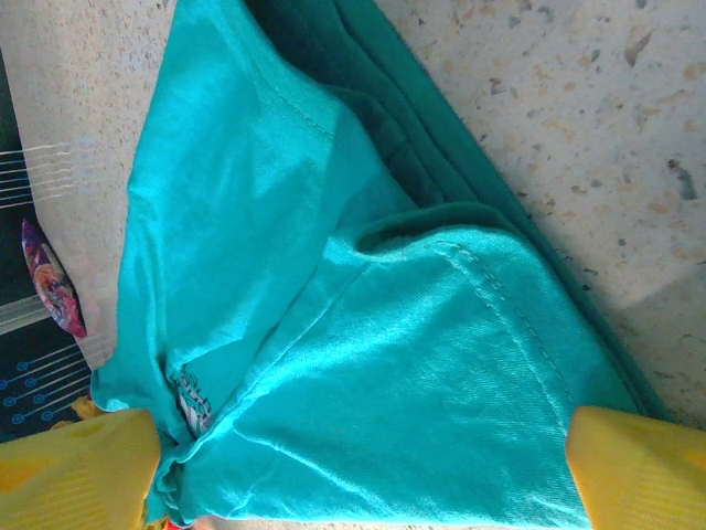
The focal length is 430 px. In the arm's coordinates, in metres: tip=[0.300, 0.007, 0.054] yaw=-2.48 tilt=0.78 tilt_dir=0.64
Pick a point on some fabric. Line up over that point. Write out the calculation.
Fabric: at (354, 345)
Spot straight below the gripper: (463, 349)
Gap right in the picture: about -0.041 m
Gap up in the picture: about -0.016 m
Picture right, in the arm's axes = (cos(yaw), sin(yaw)) = (cos(-2.48), sin(-2.48)) = (-0.789, -0.614)
Picture up, in the arm's axes = (-sin(yaw), cos(yaw)) = (0.614, -0.789)
Move = gap right * picture right + gap up * picture up = -0.041 * (-0.789, -0.614) + (-0.016) * (0.614, -0.789) = (0.023, 0.038) m
Goal = tip + move = (0.300, 0.007) + (0.023, 0.038) = (0.323, 0.045) m
Length of the move = sqrt(0.023^2 + 0.038^2) = 0.044 m
Lined up before moving (within 0.02 m)? 0.044 >= 0.02, so no
